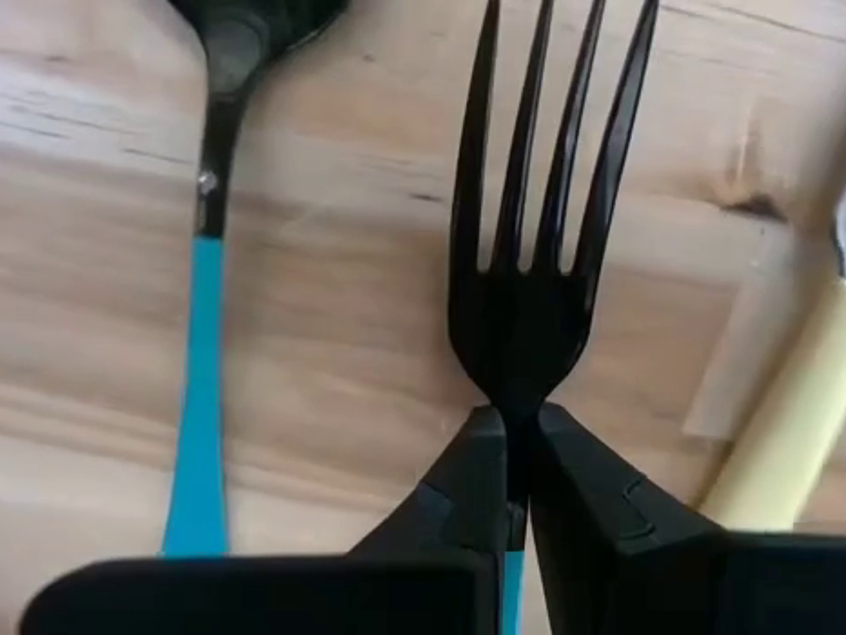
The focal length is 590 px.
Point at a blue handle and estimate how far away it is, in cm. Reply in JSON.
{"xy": [193, 537], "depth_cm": 12.7}
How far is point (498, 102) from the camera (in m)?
0.097
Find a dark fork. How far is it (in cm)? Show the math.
Position in the image: (520, 311)
Opposite edges: (449, 298), (589, 328)
Size in pixels = sqrt((589 - 449)**2 + (328 - 298)**2) = 143 px
Physical size ~ 2.5 cm
Depth = focal length * physical size / size in pixels = 590 * 2.5 / 143 = 10.3 cm
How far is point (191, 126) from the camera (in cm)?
9.8
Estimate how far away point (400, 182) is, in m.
0.101
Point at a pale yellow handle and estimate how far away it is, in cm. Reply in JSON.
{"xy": [768, 474], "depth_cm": 11.5}
